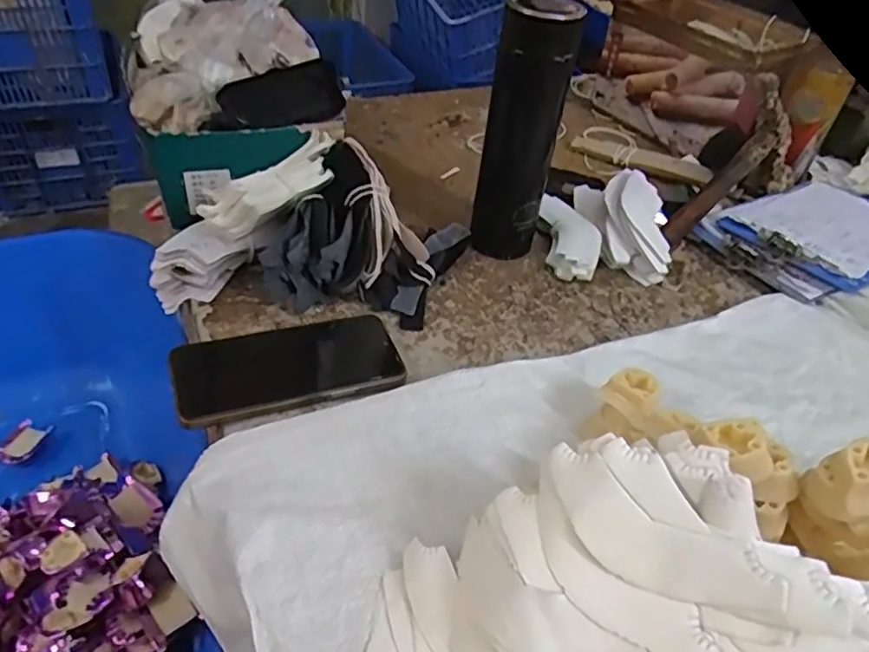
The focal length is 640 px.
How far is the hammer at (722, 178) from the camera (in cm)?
68.2
